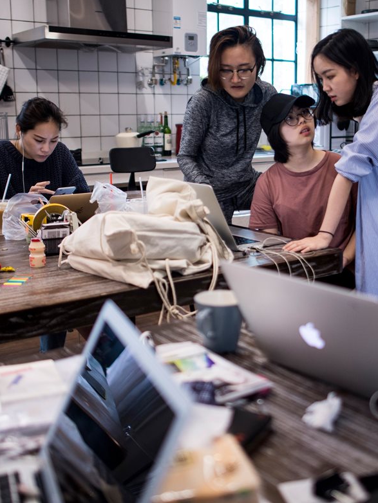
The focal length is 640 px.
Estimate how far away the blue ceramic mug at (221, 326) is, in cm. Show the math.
Opposite edges: (218, 289), (218, 353)
True span ≈ 11.6 cm
Apparent span = 353 - 289 = 64 px
Depth = focal length × true span / apparent span = 640 × 11.6 / 64 = 116.0 cm
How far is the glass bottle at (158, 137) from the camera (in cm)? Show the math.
Opposite edges: (161, 113), (161, 155)
True span ≈ 31.2 cm
Apparent span = 155 - 113 = 42 px
Depth = focal length × true span / apparent span = 640 × 31.2 / 42 = 475.4 cm
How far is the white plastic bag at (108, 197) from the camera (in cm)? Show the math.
Opposite edges: (89, 200), (126, 200)
True span ≈ 12.6 cm
Apparent span = 126 - 89 = 37 px
Depth = focal length × true span / apparent span = 640 × 12.6 / 37 = 217.9 cm
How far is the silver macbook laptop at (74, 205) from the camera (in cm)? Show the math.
Opposite edges: (51, 196), (88, 219)
True span ≈ 14.5 cm
Apparent span = √((88 - 51)² + (219 - 196)²) = 44 px
Depth = focal length × true span / apparent span = 640 × 14.5 / 44 = 210.9 cm
